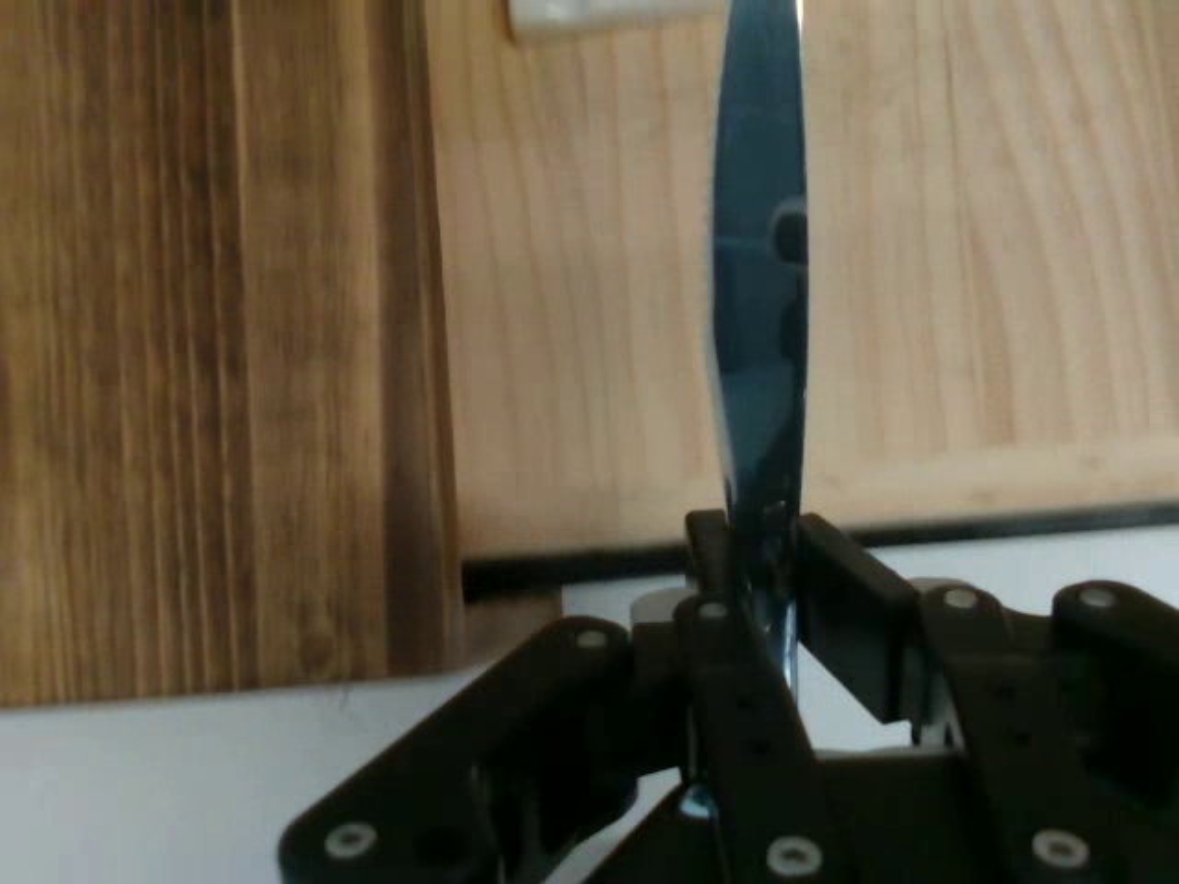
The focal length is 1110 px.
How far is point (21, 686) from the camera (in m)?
0.29
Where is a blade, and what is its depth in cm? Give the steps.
Position in the image: (759, 188)
Edges: (713, 343), (805, 343)
Apparent size = 805 - 713 = 92 px
Physical size ~ 1.4 cm
Depth = focal length * physical size / apparent size = 1110 * 1.4 / 92 = 16.9 cm
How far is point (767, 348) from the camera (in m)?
0.17
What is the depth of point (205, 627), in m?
0.29
